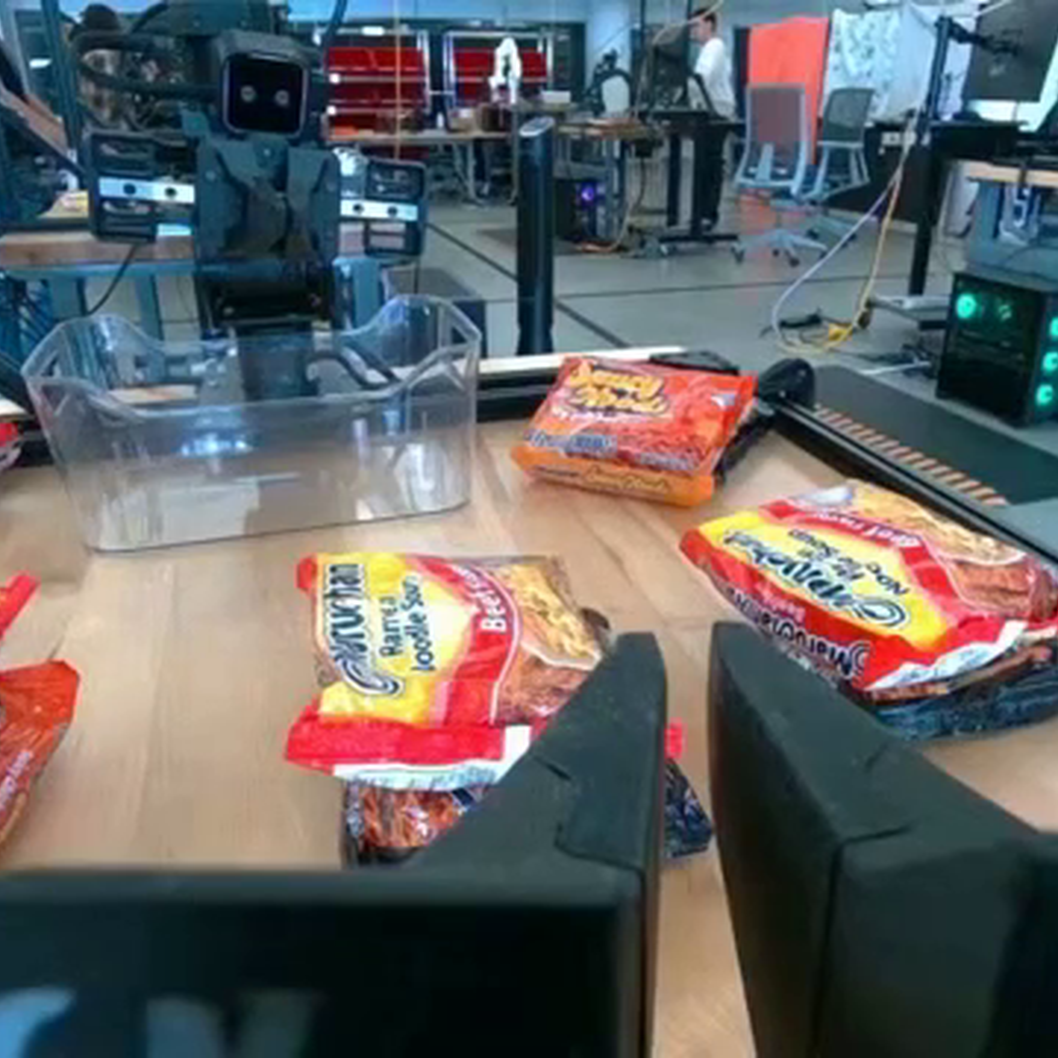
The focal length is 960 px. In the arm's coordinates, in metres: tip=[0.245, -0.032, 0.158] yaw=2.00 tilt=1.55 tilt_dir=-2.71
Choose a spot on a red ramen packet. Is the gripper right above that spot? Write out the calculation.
Red ramen packet: pixel (894, 598)
Spot straight below the gripper: below the picture
Offset right in the picture ~ 0.112 m
Offset up in the picture ~ 0.223 m
Picture right, in the arm's axes = (cos(yaw), sin(yaw)) = (cos(2.00), sin(2.00)) = (-0.416, 0.909)
Picture up, in the arm's axes = (-sin(yaw), cos(yaw)) = (-0.909, -0.416)
Move = offset right * picture right + offset up * picture up = 0.112 * (-0.416, 0.909) + 0.223 * (-0.909, -0.416) = (-0.249, 0.009) m
New position = tip + move = (0.245, -0.032) + (-0.249, 0.009) = (-0.004, -0.023) m
Distance to move = sqrt((-0.249)**2 + 0.009**2) = 0.249 m
Lined up (within 0.02 m)? 0.249 >= 0.02, so no
